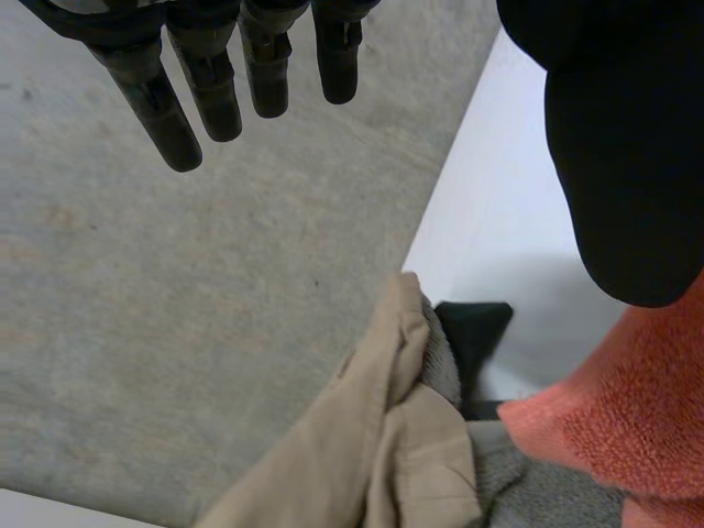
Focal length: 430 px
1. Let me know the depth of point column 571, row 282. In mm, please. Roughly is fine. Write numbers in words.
two hundred sixty-eight millimetres
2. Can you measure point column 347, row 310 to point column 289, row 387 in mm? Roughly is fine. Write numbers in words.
one hundred twenty-eight millimetres
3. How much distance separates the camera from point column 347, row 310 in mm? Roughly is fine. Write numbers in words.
five hundred eighty-four millimetres
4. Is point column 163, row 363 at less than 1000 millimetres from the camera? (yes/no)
yes
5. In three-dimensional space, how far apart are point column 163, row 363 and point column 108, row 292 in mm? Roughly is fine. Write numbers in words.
one hundred ten millimetres
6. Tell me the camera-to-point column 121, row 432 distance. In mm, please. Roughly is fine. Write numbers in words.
five hundred thirty-five millimetres
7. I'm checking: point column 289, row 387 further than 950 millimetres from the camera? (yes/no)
no
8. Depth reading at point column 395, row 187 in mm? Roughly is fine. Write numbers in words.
five hundred eighty-five millimetres
